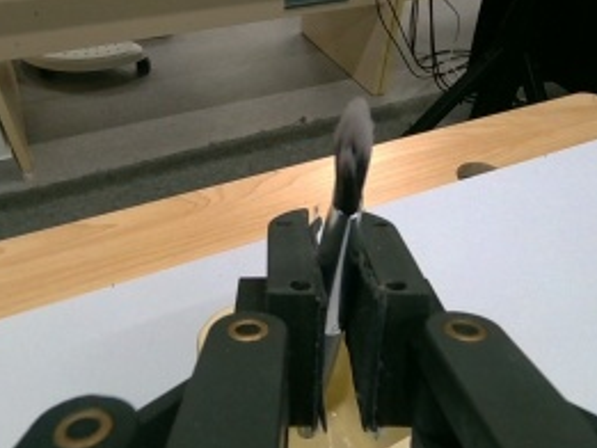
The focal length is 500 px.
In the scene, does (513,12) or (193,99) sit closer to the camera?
(513,12)

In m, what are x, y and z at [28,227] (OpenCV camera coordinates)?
(-0.677, 0.008, 1.211)

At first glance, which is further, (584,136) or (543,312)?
(584,136)

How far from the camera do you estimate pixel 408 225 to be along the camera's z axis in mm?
398

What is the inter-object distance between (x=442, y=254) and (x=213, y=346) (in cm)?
33.1

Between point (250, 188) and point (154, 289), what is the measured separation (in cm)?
14.7

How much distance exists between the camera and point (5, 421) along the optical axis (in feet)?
0.870

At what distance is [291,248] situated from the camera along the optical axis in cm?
9.5

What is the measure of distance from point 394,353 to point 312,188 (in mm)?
375

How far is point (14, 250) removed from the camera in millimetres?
378

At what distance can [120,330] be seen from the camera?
31.1 centimetres

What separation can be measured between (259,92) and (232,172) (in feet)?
1.474

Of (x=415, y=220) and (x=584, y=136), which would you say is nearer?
(x=415, y=220)

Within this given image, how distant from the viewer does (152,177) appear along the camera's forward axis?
1.378 meters

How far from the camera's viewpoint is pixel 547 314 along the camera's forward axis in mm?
343

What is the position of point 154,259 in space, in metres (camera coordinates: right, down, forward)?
(-0.112, 0.027, 0.380)

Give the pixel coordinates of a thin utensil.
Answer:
[348, 165]

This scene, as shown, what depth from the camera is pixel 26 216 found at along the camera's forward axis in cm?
123.6
